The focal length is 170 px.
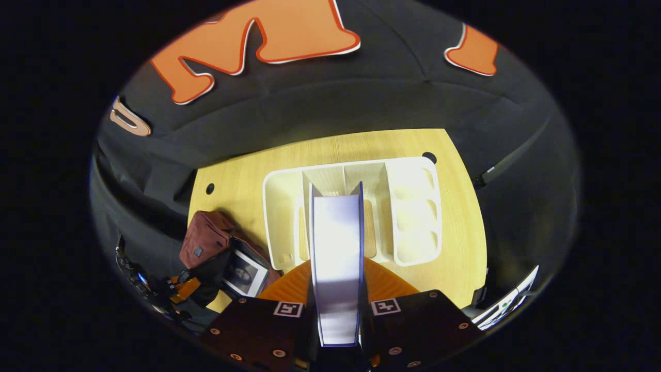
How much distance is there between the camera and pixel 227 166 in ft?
1.900

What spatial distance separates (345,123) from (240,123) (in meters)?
0.279

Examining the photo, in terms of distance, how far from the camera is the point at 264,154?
571 mm

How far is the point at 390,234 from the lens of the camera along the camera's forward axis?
1.018ft

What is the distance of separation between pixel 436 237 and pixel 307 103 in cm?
40.8

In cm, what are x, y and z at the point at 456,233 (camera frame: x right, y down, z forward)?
(37.8, 14.7, 38.4)

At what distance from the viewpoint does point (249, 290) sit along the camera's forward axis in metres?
0.370

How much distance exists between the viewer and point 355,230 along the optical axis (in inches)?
4.66

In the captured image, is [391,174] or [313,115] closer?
[391,174]

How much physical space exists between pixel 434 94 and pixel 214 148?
648 mm

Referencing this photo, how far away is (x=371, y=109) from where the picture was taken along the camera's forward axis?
355 mm

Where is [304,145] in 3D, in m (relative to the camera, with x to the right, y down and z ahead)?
(-0.094, -0.179, 0.563)

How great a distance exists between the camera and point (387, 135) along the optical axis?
0.542 m

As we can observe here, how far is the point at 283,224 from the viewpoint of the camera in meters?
0.398

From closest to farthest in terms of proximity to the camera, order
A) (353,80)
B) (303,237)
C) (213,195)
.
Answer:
1. (353,80)
2. (303,237)
3. (213,195)

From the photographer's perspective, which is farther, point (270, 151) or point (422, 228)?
point (270, 151)

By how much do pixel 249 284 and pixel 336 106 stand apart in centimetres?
59.5
